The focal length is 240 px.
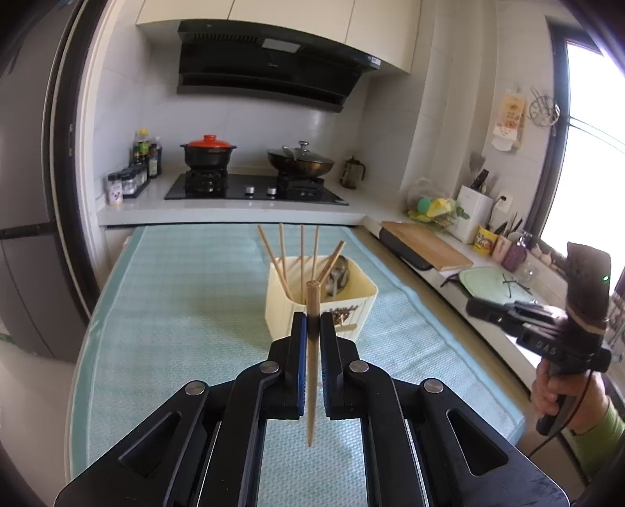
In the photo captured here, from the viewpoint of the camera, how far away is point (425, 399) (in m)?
0.062

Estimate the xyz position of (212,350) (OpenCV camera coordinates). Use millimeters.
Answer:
(-166, 157, 362)

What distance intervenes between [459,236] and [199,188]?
1.156m

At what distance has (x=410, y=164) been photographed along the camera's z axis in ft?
3.312

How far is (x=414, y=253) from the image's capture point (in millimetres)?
717

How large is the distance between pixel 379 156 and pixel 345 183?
0.921 ft

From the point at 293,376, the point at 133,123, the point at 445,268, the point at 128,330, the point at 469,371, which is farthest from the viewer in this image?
the point at 133,123

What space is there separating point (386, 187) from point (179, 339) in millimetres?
1126

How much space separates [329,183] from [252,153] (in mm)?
472

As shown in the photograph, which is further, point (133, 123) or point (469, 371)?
point (133, 123)

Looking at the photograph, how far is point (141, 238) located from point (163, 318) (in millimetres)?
358

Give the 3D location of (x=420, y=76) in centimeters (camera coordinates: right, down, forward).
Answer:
(52.0, -86.3, 81.4)

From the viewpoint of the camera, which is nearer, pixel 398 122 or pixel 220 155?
pixel 220 155

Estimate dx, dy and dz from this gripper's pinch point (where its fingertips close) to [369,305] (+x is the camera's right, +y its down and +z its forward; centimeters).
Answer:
(9.6, 4.2, 24.9)

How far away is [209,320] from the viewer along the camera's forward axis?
41.8cm

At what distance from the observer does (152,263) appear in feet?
1.695

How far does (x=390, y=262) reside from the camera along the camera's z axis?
2.526ft

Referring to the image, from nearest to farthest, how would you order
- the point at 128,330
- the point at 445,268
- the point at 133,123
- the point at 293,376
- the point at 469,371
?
1. the point at 293,376
2. the point at 128,330
3. the point at 469,371
4. the point at 445,268
5. the point at 133,123

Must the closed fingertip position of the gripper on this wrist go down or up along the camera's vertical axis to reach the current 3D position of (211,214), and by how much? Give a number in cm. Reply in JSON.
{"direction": "up", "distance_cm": 17.9}

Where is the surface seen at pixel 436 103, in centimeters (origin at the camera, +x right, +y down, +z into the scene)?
(61.3, -75.2, 87.2)

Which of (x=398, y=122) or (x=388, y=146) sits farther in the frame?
(x=388, y=146)

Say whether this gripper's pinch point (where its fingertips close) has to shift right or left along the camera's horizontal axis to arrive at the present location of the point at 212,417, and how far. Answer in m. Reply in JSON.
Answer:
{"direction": "left", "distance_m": 0.033}

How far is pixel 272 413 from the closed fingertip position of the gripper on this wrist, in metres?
0.066

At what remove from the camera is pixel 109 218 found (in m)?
0.596

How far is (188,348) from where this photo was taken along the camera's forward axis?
13.81 inches

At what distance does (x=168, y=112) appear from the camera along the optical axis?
2.984 ft

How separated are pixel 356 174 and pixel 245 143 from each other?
655mm
